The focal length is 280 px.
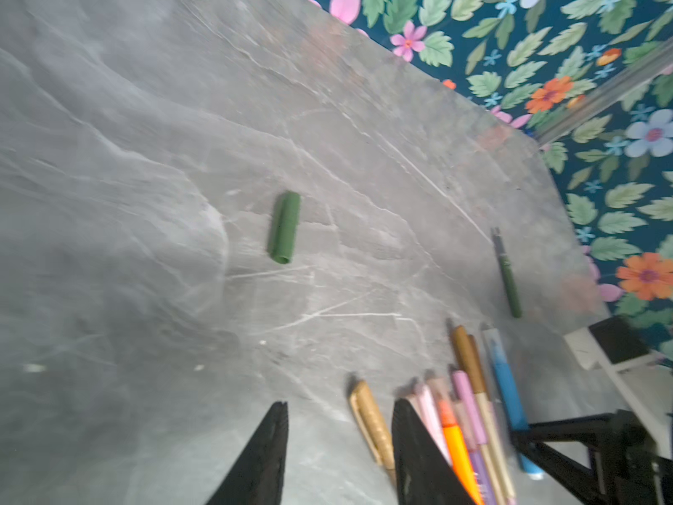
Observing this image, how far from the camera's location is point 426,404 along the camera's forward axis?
0.22 m

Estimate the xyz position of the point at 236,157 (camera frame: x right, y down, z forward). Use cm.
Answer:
(-8.1, -7.2, 23.2)

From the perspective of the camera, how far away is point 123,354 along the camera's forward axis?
15.3 centimetres

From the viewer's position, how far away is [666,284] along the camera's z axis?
53.4 centimetres

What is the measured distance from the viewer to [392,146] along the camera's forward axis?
35.5cm

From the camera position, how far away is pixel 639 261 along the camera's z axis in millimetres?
566

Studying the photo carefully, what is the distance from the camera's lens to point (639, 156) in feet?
1.89

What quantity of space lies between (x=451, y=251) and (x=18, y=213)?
361mm

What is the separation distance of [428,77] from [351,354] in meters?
0.47

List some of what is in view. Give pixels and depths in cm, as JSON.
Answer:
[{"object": "tan pen", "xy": [373, 424], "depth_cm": 19.9}]

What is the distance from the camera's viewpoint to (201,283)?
185mm

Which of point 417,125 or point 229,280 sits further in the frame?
point 417,125

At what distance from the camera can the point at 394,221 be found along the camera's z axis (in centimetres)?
30.5

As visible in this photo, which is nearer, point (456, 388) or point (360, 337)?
point (360, 337)

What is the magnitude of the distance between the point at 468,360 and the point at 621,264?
1.923ft

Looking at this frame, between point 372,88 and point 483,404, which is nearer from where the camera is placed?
point 483,404

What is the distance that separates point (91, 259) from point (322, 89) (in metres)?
0.27

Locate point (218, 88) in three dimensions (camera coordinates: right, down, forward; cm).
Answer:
(-10.2, -13.2, 24.7)
